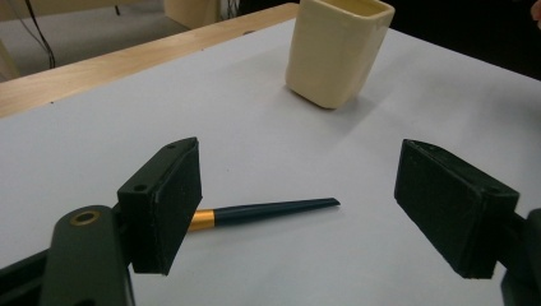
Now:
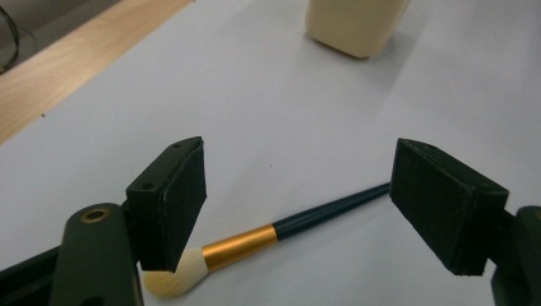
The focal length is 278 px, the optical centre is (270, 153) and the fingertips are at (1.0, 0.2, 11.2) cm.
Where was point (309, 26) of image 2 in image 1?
[287, 78]
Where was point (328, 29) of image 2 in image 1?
[302, 81]
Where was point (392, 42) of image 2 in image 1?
[355, 102]
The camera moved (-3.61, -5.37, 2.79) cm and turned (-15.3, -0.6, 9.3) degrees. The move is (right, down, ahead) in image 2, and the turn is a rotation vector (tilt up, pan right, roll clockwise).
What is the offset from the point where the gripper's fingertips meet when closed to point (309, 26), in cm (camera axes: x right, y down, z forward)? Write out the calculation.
In image 1: (287, 78)
Lens distortion: small
With the camera's turn undone = (287, 78) rotated by (15.3, 0.6, -9.3) degrees = (272, -12)
Parallax in y = -12 - 26 = -38 px
Pixels from centre = -12 - 153 = -165 px
Depth = (focal length * move down - pixels from centre * move ahead) / parallax = (278 * (-5.37) - (-165) * 2.79) / (-38) = (-1492.86 - (-460.35)) / (-38) = -1032.51 / (-38) = 27.2 cm
Right of the camera = (x - centre x) * depth / focal length = (309 - 270) * 27.2 / 278 = 3.8 cm
Down from the camera = (y - centre y) * depth / focal length = (26 - 153) * 27.2 / 278 = -12.4 cm
From the fingertips = (right, down, depth) - fingertips = (3.8, -12.4, 27.2) - (1.0, 0.2, 11.2) = (2.8, -12.6, 16.0) cm
Would the fingertips close on that exact spot? no
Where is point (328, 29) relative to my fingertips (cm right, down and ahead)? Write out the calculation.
In image 1: (302, 81)
Lens distortion: small
With the camera's turn undone = (302, 81) rotated by (15.3, 0.6, -9.3) degrees = (289, -11)
Parallax in y = -11 - 29 = -40 px
Pixels from centre = -11 - 153 = -164 px
Depth = (focal length * move down - pixels from centre * move ahead) / parallax = (278 * (-5.37) - (-164) * 2.79) / (-40) = (-1492.86 - (-457.56)) / (-40) = -1035.3 / (-40) = 25.9 cm
Right of the camera = (x - centre x) * depth / focal length = (328 - 270) * 25.9 / 278 = 5.4 cm
Down from the camera = (y - centre y) * depth / focal length = (29 - 153) * 25.9 / 278 = -11.6 cm
From the fingertips = (right, down, depth) - fingertips = (5.4, -11.6, 25.9) - (1.0, 0.2, 11.2) = (4.4, -11.8, 14.7) cm
Would the fingertips close on that exact spot? no
